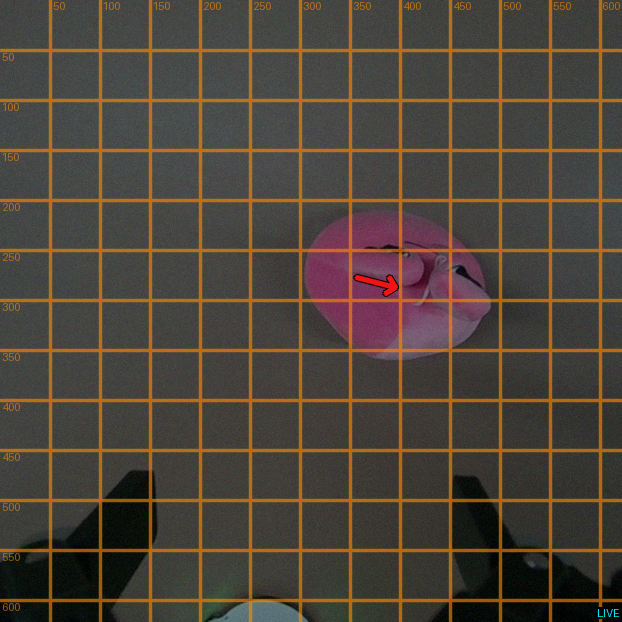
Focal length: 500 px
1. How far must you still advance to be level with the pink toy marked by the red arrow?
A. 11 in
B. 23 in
A.
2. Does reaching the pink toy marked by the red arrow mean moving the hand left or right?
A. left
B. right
B.
